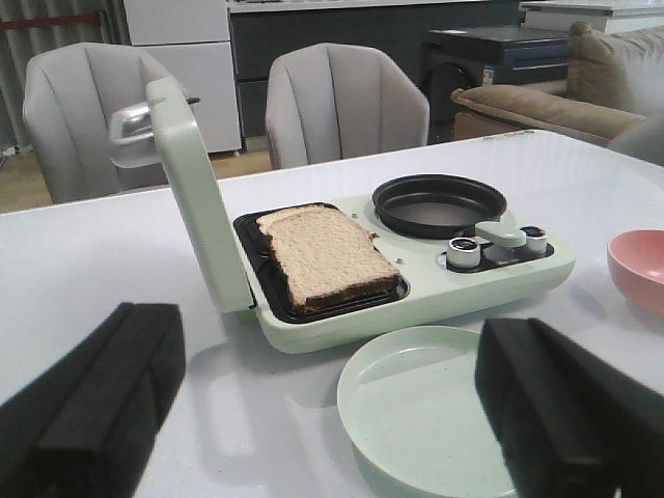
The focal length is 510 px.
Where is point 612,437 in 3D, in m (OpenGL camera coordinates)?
(0.040, -0.030, -0.073)

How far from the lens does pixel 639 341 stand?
50.5cm

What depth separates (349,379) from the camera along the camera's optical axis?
0.443 meters

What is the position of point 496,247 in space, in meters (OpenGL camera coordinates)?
(0.177, -0.023, -0.551)

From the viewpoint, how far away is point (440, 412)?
16.72 inches

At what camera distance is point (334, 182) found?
3.008 feet

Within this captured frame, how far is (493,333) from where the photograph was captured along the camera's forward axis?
101mm

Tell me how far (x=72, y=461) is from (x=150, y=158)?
0.344m

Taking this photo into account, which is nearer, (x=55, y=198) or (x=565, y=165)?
(x=565, y=165)

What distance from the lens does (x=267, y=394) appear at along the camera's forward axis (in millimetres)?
454

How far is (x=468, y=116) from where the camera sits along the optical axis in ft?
6.361

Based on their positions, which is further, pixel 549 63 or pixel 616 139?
pixel 549 63

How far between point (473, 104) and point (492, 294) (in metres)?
1.529

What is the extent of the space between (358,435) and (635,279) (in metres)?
0.319

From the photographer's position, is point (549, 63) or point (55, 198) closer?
point (55, 198)

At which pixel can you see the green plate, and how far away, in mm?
(426,409), 428 mm

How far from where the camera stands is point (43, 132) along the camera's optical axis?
4.747ft

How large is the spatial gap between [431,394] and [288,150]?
1017 millimetres
